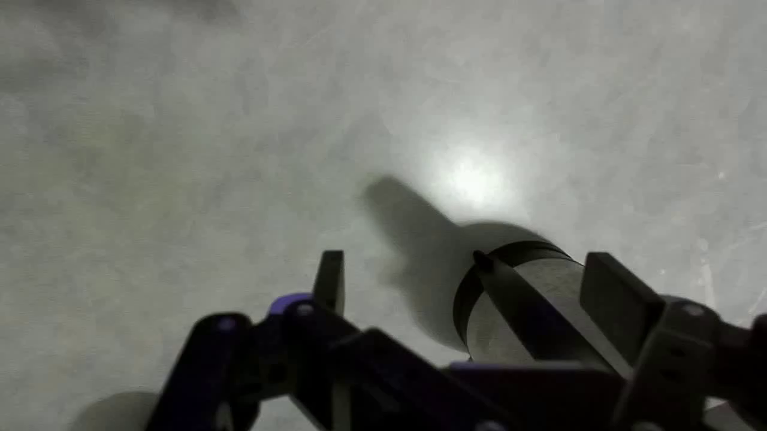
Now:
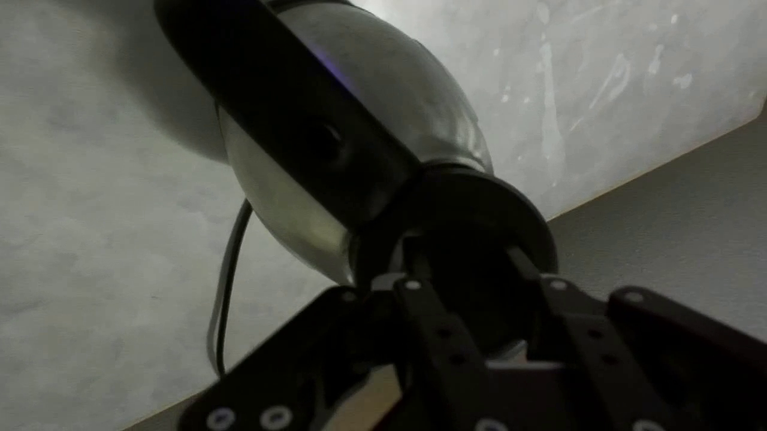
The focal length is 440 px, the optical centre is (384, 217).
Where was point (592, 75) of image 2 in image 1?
[750, 286]
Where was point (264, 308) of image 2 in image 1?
out of view
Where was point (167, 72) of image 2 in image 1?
[428, 288]
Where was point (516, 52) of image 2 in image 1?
[679, 271]
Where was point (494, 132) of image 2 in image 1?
hidden
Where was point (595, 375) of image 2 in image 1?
on the gripper
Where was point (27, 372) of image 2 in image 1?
out of view
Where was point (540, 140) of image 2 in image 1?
hidden
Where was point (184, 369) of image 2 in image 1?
out of view
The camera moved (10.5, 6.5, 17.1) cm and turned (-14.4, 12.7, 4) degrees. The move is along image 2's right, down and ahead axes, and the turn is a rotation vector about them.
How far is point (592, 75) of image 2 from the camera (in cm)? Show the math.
Match in image 1: (750, 286)
Lens distortion: small
With the camera's turn undone = (750, 286) rotated by (14.4, -12.7, -4) degrees = (608, 153)
Shift in y = 153 − 75 = 78 px
Pixels from centre = 153 − 217 = -64 px
Depth = (focal length × move down − pixels from centre × move ahead) ÷ shift = (440 × 6.5 − (-64) × 17.1) ÷ 78 = (2860 − (-1094.4)) ÷ 78 = 3954.4 ÷ 78 = 50.7 cm
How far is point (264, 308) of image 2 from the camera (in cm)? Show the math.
Match in image 1: out of view, so can't triangulate
Depth ≈ 50.5 cm
